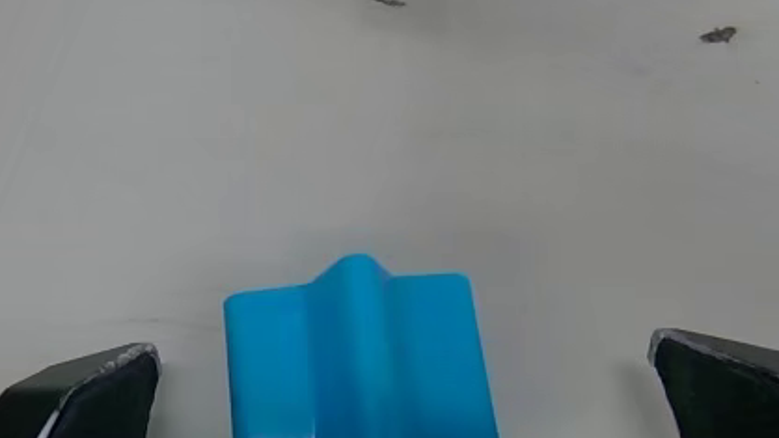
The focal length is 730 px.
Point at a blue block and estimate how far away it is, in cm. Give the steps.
Pixel: (360, 392)
Endpoints: (232, 398), (486, 367)
Span in pixels = sqrt((486 - 232)^2 + (398 - 367)^2) = 256 px
Real span: about 3.1 cm
Distance from the camera = focal length * real span / span in pixels = 730 * 3.1 / 256 = 8.8 cm
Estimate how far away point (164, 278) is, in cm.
11.1
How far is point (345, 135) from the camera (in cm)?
12.1
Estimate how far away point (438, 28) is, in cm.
12.8
